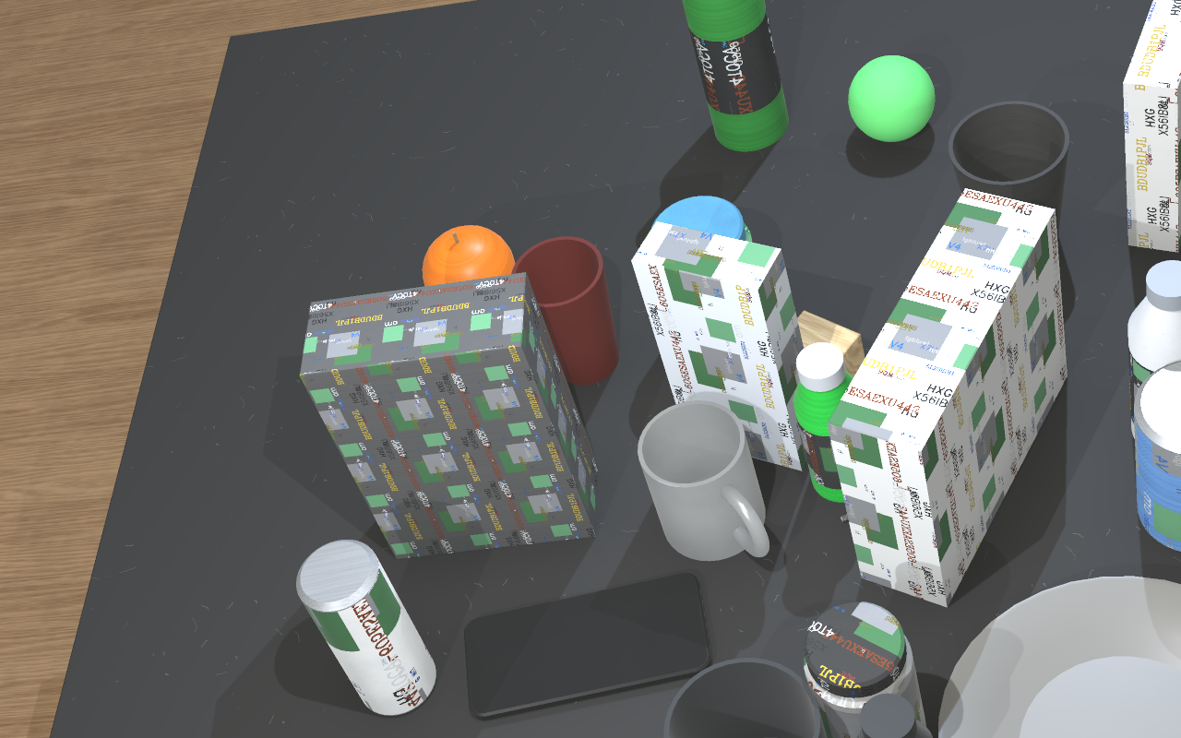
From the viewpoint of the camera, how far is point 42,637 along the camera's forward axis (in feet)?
8.019

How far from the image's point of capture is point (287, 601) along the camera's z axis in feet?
4.524

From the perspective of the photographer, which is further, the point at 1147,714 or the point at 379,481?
the point at 379,481

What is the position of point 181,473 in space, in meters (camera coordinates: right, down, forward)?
(-0.306, 0.078, 1.479)

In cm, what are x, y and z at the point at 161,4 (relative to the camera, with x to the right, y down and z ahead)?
(-70.3, -59.8, 324.5)

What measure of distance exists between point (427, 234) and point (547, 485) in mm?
346

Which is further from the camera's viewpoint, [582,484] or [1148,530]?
[582,484]

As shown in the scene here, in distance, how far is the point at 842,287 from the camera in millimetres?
1448

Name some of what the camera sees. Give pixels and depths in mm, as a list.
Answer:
- phone (586, 646): 1289 mm
- box (726, 330): 1260 mm

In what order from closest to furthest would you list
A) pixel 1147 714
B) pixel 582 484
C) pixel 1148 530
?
pixel 1147 714
pixel 1148 530
pixel 582 484

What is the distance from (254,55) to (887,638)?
0.921 metres

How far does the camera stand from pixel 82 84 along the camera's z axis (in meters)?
3.154

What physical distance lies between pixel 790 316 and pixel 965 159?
226mm

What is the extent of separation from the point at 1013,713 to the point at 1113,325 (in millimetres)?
316

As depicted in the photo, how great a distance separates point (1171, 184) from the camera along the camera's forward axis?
4.421ft

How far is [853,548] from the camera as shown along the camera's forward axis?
4.265ft

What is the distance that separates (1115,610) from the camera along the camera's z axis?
121.0cm

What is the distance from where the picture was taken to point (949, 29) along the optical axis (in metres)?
1.599
